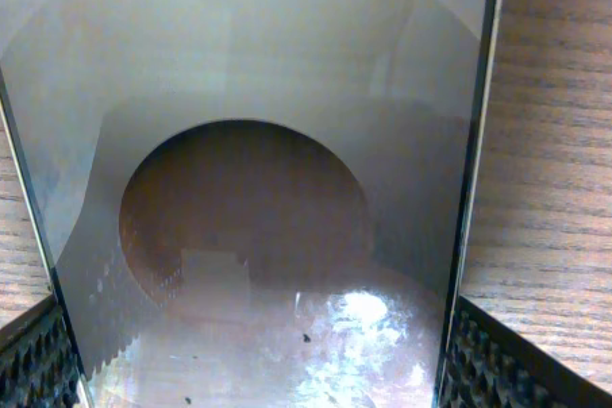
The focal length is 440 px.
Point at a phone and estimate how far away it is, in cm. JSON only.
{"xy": [239, 64], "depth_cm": 7.1}
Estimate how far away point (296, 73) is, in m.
0.072
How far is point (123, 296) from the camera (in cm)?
8.9
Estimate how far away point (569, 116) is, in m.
0.079
